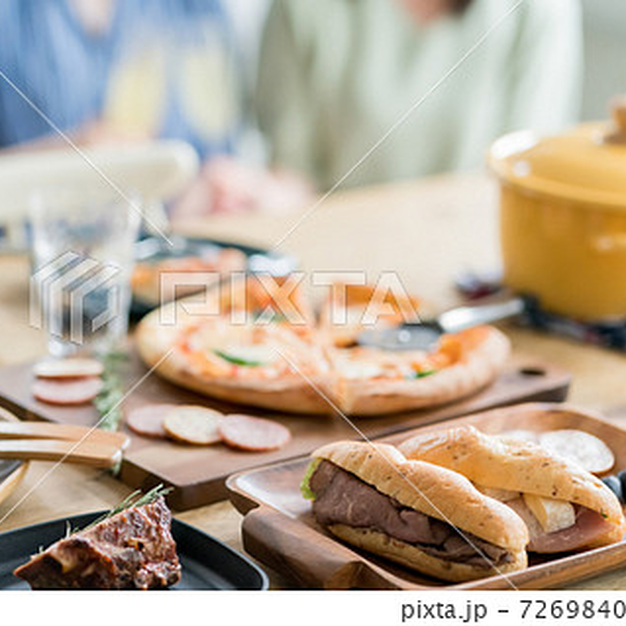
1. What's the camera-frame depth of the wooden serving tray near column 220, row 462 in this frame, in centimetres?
128.4 cm
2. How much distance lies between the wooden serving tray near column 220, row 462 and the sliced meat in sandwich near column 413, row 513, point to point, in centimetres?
19.7 cm
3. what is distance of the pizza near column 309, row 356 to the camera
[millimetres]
1429 mm
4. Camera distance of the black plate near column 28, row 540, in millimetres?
1137 mm
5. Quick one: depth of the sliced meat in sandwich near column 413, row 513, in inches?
44.1 in
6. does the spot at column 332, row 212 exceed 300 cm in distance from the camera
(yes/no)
No
